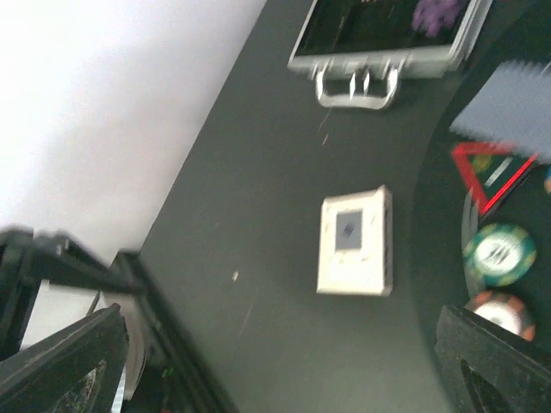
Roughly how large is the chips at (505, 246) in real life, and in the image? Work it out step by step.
Real size ≈ 4.4 cm
Endpoints: (482, 278), (520, 227)
Apparent size = √((520 − 482)² + (278 − 227)²) = 64 px
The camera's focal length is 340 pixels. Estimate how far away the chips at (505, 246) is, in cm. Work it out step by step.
Depth = focal length × real size ÷ apparent size = 340 × 4.4 ÷ 64 = 23.4 cm
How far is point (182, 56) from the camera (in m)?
0.595
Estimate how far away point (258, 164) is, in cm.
45.9
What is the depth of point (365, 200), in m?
0.309
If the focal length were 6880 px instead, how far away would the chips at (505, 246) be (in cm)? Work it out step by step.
Depth = focal length × real size ÷ apparent size = 6880 × 4.4 ÷ 64 = 473.0 cm
